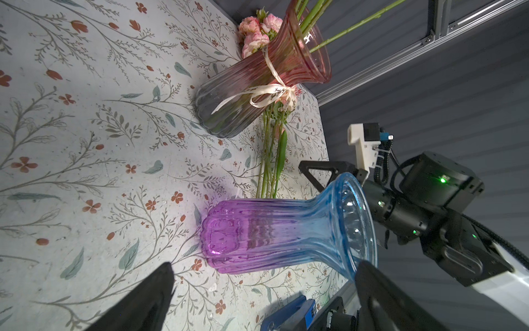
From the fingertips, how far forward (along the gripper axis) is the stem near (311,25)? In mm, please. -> 220 millimeters
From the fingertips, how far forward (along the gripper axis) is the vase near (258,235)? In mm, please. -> 99 millimeters
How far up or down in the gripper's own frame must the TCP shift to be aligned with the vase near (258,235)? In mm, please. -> 77 millimeters down
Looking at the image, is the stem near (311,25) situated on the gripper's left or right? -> Right
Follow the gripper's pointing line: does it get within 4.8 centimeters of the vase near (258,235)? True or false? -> False
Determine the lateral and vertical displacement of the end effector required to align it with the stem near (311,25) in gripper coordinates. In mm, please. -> 62 millimeters right, then 131 millimeters up
